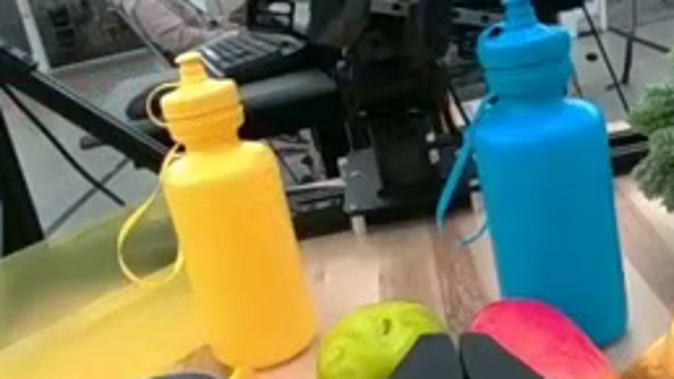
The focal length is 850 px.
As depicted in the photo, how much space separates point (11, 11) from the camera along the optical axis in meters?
4.781

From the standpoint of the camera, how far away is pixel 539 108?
17.47 inches

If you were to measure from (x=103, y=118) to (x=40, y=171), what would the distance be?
0.478ft

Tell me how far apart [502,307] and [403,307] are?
51 mm

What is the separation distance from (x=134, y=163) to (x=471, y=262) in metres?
0.324

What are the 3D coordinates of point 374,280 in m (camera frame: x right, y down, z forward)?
(0.029, 0.070, 0.643)

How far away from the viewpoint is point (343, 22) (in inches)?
21.77

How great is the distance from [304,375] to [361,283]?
0.428 feet

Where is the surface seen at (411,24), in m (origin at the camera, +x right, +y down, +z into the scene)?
(0.050, -0.107, 0.561)

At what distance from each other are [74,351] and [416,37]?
0.299m

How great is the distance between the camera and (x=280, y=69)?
1353mm

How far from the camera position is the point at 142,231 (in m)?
0.744

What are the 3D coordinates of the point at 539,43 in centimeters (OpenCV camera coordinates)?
(10.4, -7.4, 43.3)

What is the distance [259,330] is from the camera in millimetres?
541

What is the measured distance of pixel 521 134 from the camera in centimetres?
43.9

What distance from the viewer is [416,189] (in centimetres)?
75.5

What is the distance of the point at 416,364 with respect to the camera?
9.4 cm
